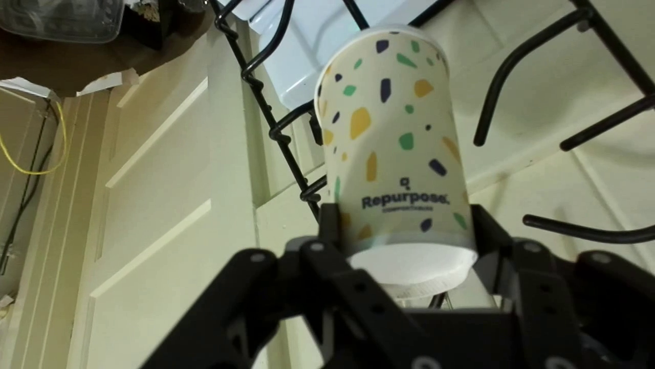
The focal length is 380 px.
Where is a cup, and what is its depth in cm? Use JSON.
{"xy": [396, 185], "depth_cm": 14.5}
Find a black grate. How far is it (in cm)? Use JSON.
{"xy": [585, 18], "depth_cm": 20.2}
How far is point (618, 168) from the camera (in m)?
0.244
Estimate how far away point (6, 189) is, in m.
1.273
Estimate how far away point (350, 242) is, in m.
0.145
